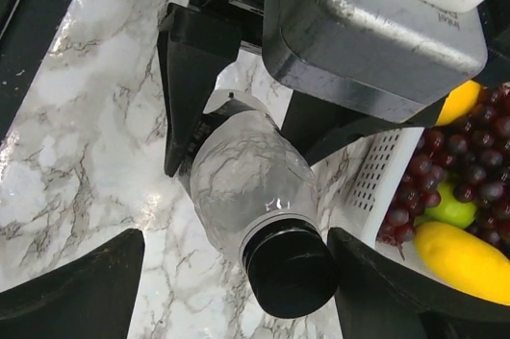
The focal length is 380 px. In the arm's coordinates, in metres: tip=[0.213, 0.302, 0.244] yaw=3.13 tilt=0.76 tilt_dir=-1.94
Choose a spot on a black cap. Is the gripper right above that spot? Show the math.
Black cap: at (290, 264)
Spot straight below the gripper: (233, 237)
Error right in the image ≈ 0.007 m
Error up in the image ≈ 0.002 m
Image right, in the arm's axes = (cos(yaw), sin(yaw)) = (cos(3.13), sin(3.13)) = (-1.000, 0.012)
Image up, in the arm's axes = (-sin(yaw), cos(yaw)) = (-0.012, -1.000)
Move = error right * image right + error up * image up = 0.007 * (-1.000, 0.012) + 0.002 * (-0.012, -1.000) = (-0.007, -0.002) m
Goal = tip + move = (0.213, 0.302) + (-0.007, -0.002) = (0.206, 0.300) m
Distance to move = sqrt((-0.007)^2 + (-0.002)^2) = 0.007 m
Lined up (within 0.02 m)? 0.007 < 0.02, so yes
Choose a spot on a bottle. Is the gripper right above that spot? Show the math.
Bottle: at (249, 182)
Spot straight below the gripper: (233, 237)
Error right in the image ≈ 0.006 m
Error up in the image ≈ 0.022 m
Image right, in the arm's axes = (cos(yaw), sin(yaw)) = (cos(3.13), sin(3.13)) = (-1.000, 0.012)
Image up, in the arm's axes = (-sin(yaw), cos(yaw)) = (-0.012, -1.000)
Move = error right * image right + error up * image up = 0.006 * (-1.000, 0.012) + 0.022 * (-0.012, -1.000) = (-0.006, -0.022) m
Goal = tip + move = (0.213, 0.302) + (-0.006, -0.022) = (0.207, 0.280) m
Distance to move = sqrt((-0.006)^2 + (-0.022)^2) = 0.023 m
Lined up (within 0.02 m)? 0.023 >= 0.02, so no
